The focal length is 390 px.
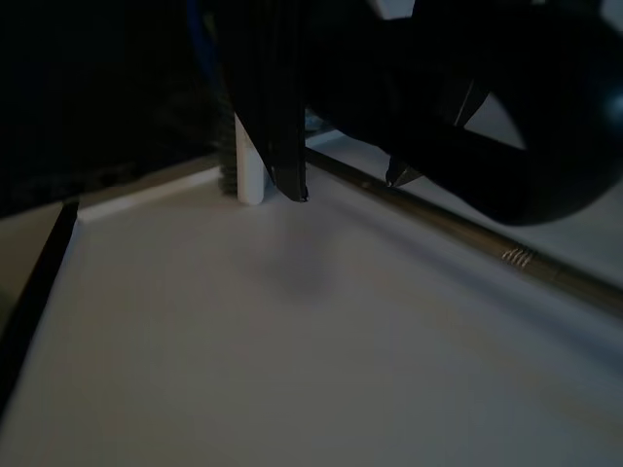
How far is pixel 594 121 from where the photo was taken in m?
0.057

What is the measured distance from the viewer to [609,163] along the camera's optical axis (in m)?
0.062

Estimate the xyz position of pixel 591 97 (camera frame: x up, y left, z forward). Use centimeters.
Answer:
(2.1, -4.2, 5.6)

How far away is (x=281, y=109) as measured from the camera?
74mm

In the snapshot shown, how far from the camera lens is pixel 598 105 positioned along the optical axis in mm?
56

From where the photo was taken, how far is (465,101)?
0.263 feet

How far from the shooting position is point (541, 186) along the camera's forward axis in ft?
0.224

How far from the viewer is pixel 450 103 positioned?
7.9 cm

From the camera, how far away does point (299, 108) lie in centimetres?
7.3

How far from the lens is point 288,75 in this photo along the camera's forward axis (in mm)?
70
